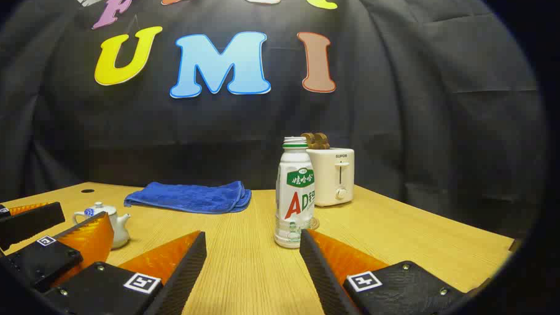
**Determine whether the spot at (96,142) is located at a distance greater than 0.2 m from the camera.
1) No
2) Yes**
2

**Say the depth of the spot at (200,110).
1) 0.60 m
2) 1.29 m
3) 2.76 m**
1

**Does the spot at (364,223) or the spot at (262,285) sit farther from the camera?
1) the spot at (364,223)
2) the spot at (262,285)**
1

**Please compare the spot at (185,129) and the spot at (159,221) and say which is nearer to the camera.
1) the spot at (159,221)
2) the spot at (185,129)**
1

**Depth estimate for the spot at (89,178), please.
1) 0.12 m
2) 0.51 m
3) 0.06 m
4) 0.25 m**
2

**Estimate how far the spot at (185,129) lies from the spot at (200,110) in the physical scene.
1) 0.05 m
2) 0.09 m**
2

